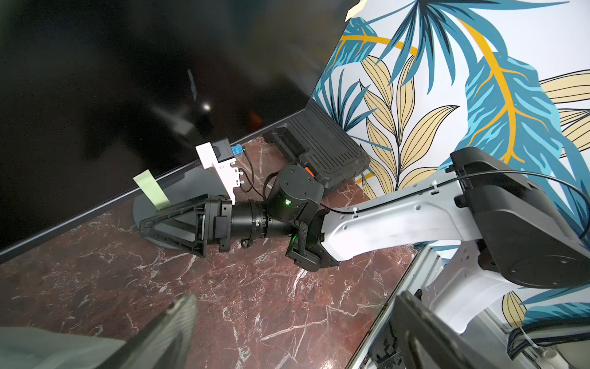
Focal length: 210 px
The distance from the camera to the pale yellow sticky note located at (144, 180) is 260 mm.
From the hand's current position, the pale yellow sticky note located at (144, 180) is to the left.
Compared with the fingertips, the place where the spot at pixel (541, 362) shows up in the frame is lower.
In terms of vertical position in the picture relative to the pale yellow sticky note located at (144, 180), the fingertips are further down.
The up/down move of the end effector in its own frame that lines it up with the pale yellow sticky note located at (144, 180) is 26 mm down.
